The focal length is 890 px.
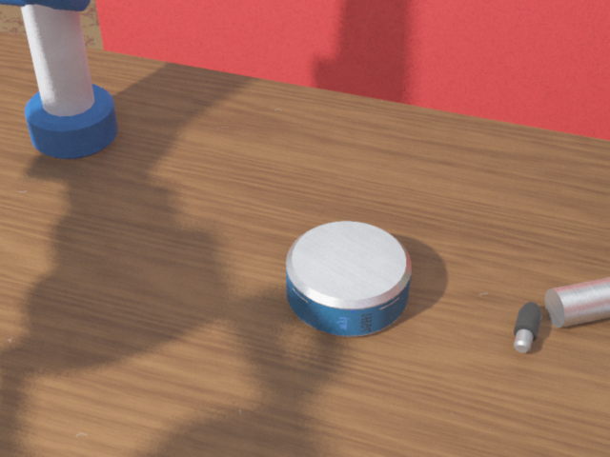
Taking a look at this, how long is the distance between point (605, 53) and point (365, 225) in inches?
19.81

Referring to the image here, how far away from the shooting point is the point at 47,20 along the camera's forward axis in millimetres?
663

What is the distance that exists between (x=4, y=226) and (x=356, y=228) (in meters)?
0.269

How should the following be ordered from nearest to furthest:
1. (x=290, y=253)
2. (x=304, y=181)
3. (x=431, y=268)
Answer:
(x=290, y=253)
(x=431, y=268)
(x=304, y=181)

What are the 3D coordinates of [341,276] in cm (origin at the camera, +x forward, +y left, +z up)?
(58.4, -2.4, -3.2)

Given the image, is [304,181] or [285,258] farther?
[304,181]

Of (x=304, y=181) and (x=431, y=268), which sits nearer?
(x=431, y=268)

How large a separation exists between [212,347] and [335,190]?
0.611ft

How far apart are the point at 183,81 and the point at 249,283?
10.86 inches

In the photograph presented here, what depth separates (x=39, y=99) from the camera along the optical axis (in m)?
0.738

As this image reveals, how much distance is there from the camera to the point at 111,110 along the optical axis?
2.407 feet

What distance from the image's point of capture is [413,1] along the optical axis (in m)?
1.015

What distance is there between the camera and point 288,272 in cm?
59.2

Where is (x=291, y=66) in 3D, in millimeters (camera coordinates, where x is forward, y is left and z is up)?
(1122, 18, 206)

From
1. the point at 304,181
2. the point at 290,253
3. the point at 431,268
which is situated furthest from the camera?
the point at 304,181

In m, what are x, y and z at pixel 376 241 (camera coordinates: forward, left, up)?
(0.610, -0.049, -0.009)

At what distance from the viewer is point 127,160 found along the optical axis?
2.410 ft

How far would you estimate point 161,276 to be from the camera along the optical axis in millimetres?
632

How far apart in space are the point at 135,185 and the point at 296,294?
0.645 feet

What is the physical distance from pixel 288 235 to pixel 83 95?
8.18 inches

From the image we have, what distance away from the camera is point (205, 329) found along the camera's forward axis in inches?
23.40

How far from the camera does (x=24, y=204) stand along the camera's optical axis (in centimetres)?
69.1

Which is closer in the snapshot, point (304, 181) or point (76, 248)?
point (76, 248)
